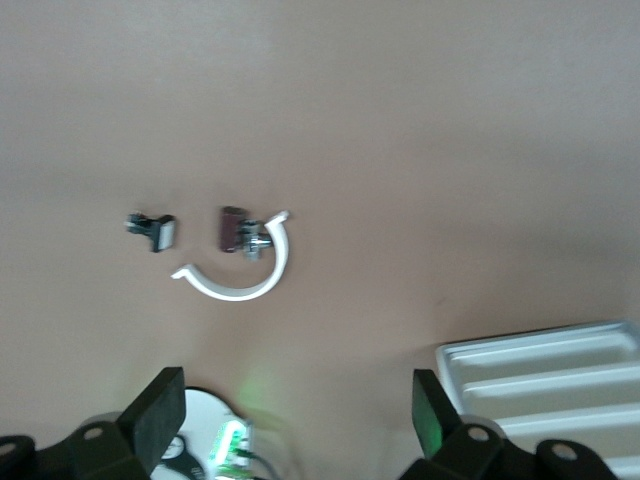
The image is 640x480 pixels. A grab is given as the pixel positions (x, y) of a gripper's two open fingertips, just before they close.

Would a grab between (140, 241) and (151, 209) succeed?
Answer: Yes

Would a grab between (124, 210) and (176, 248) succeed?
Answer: Yes

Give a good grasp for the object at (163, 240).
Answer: [[160, 205], [161, 256]]

